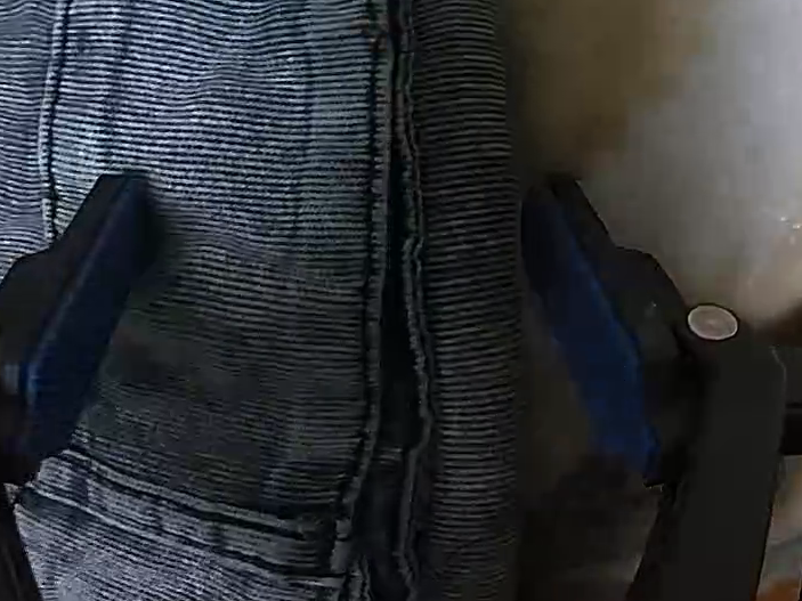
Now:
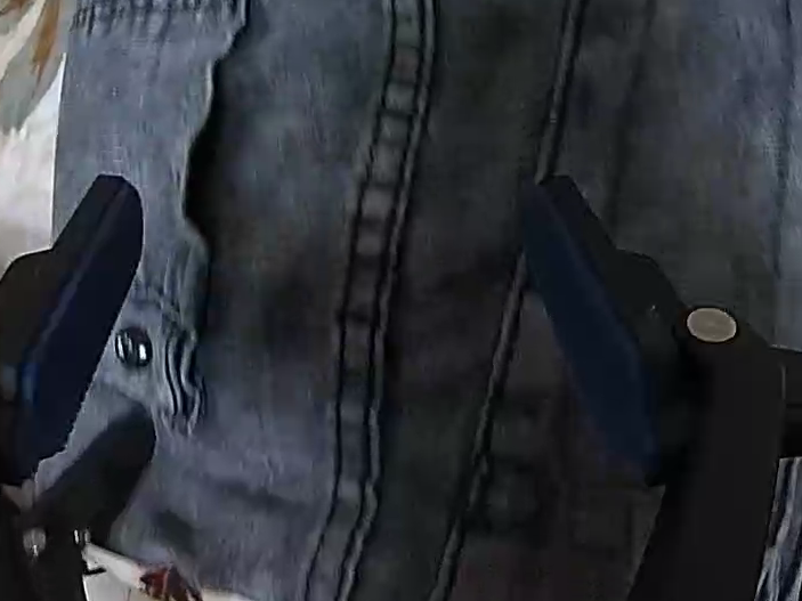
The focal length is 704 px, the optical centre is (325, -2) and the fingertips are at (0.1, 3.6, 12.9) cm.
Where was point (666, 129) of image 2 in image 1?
[162, 65]
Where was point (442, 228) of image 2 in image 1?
out of view
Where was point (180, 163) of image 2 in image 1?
out of view
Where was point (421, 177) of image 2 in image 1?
out of view
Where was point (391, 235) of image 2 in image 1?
out of view
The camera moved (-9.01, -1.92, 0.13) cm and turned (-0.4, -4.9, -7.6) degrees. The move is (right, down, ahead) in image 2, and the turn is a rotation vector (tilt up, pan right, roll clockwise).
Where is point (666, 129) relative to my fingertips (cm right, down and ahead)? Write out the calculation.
Same point in image 1: (162, 65)
Lens distortion: too large to triangulate
Depth by eye ~ 12.7 cm
Right of the camera ~ 6.8 cm
Down from the camera ~ 2.6 cm
Offset = (right, down, depth) - fingertips = (6.8, 2.6, 12.7) - (0.1, 3.6, 12.9) = (6.7, -1.0, -0.2) cm
Is that point where the fingertips would close? no
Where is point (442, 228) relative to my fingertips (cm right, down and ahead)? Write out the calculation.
Same point in image 1: out of view, so can't triangulate
Depth by eye ~ 13.6 cm
Right of the camera ~ 2.4 cm
Down from the camera ~ 4.7 cm
Offset = (right, down, depth) - fingertips = (2.4, 4.7, 13.6) - (0.1, 3.6, 12.9) = (2.3, 1.1, 0.7) cm
Is that point where the fingertips would close? maybe
